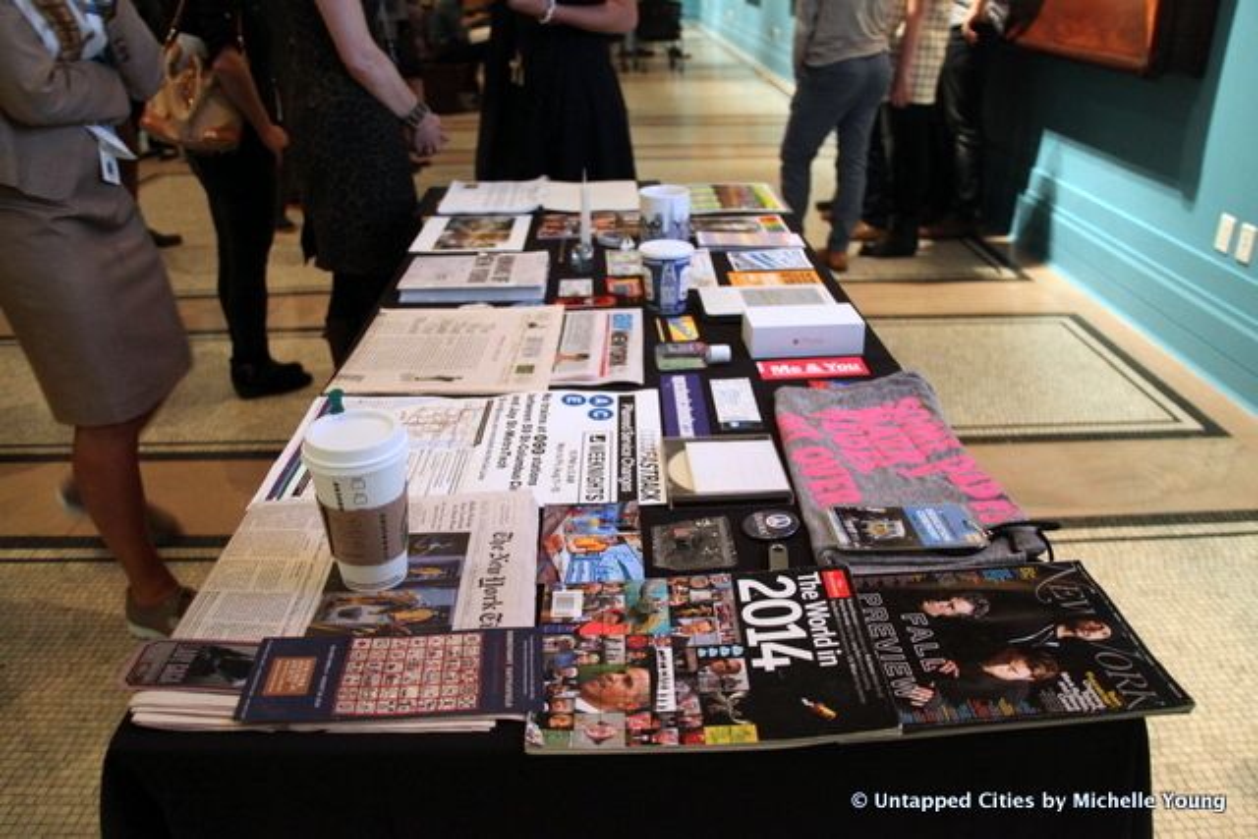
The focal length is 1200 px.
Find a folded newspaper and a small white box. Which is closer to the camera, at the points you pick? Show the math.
Folded newspaper: pixel (315, 598), depth ≈ 100.7 cm
Small white box: pixel (802, 331), depth ≈ 141.3 cm
Compare the depths: 100.7 < 141.3
Answer: folded newspaper
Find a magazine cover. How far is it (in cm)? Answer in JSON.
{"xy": [708, 663], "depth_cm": 94.0}
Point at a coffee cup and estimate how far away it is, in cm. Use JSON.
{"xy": [362, 494], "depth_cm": 95.4}
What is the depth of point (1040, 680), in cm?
91.7
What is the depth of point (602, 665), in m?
0.94
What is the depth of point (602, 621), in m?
0.98
